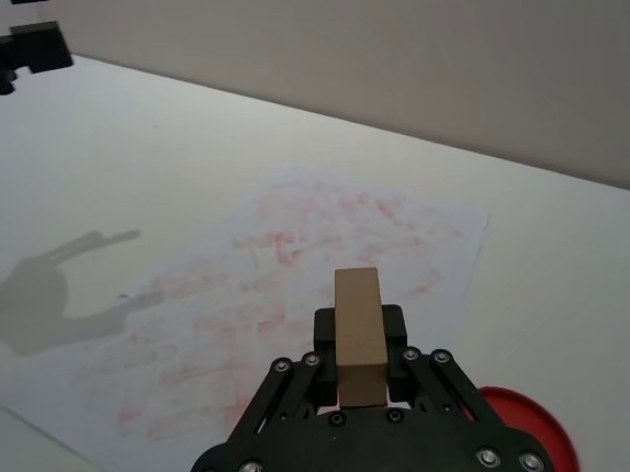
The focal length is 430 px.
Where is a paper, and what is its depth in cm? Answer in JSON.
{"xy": [142, 400], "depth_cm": 23.2}
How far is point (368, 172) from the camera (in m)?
0.435
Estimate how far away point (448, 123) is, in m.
0.485
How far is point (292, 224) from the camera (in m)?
0.365
